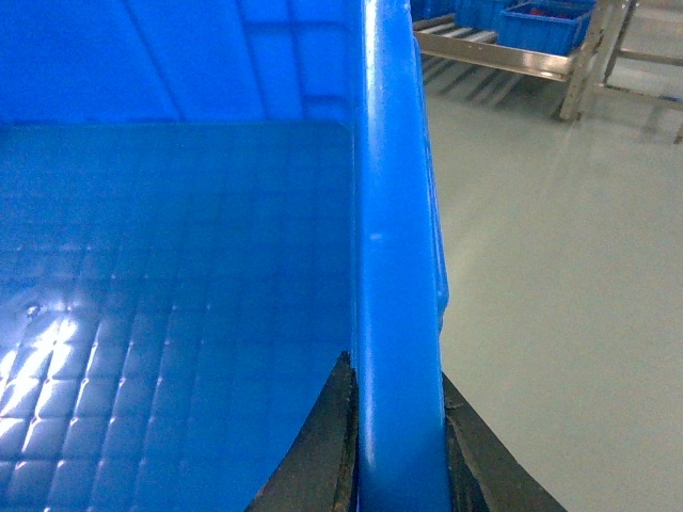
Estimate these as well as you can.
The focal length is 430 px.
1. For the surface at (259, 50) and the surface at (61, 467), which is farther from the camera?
surface at (259, 50)
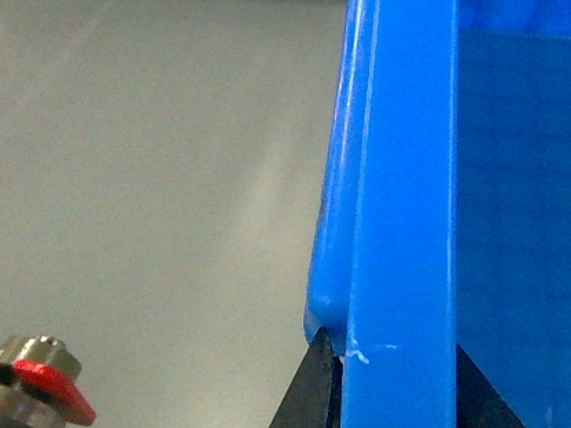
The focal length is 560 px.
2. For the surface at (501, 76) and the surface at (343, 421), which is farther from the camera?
surface at (501, 76)
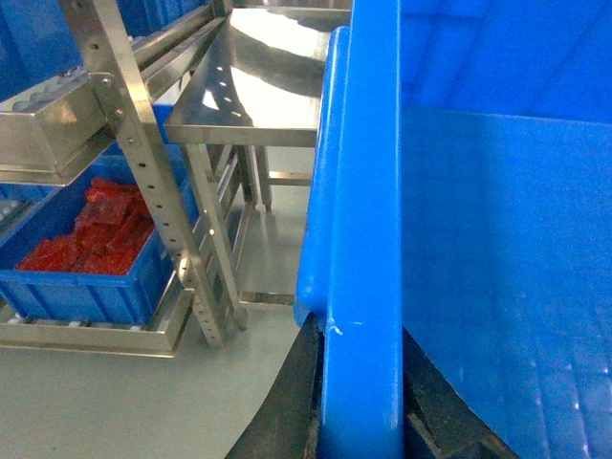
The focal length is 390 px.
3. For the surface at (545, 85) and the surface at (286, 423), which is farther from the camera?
surface at (545, 85)
